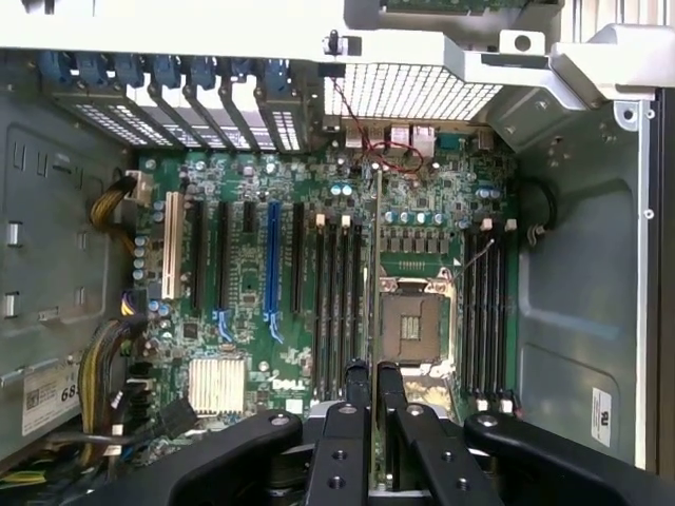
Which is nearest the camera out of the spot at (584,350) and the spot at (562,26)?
spot at (584,350)
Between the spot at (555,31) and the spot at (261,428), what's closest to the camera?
spot at (261,428)
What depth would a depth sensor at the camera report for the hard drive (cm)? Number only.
Not visible
